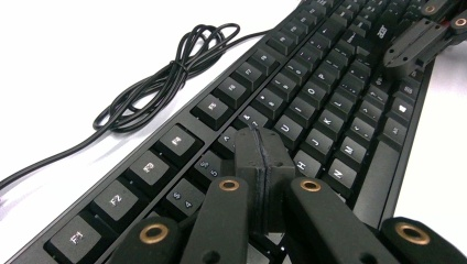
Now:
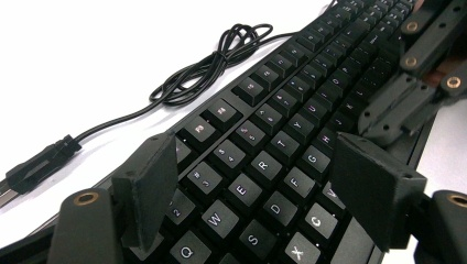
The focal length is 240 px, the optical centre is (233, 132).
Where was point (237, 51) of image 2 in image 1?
[200, 58]
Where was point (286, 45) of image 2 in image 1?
[255, 50]
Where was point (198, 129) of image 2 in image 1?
[148, 168]
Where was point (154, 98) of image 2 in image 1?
[99, 125]
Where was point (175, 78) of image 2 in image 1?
[126, 96]
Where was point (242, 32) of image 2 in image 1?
[206, 34]
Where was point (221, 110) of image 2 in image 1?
[177, 140]
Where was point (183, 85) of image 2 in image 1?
[135, 104]
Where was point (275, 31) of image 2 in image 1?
[244, 31]
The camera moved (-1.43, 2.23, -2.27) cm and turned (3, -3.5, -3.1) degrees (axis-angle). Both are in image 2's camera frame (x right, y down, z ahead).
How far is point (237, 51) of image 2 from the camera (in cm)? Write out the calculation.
Same point in image 1: (200, 58)
Lens distortion: small
Corrected for the turn = (200, 58) rotated by (-3, 3.5, 3.1) degrees = (219, 71)
Disparity in y = 71 − 51 = 20 px
Pixels from centre = 71 − 132 = -61 px
Depth = (focal length × move down − pixels from centre × move ahead) / disparity = (240 × 2.23 − (-61) × (-2.27)) / 20 = (535.2 − 138.47) / 20 = 396.73 / 20 = 19.8 cm
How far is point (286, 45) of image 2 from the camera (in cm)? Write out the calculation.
Same point in image 1: (255, 50)
Lens distortion: small
Corrected for the turn = (255, 50) rotated by (-3, 3.5, 3.1) degrees = (273, 65)
Disparity in y = 65 − 45 = 20 px
Pixels from centre = 65 − 132 = -67 px
Depth = (focal length × move down − pixels from centre × move ahead) / disparity = (240 × 2.23 − (-67) × (-2.27)) / 20 = (535.2 − 152.09) / 20 = 383.11 / 20 = 19.2 cm
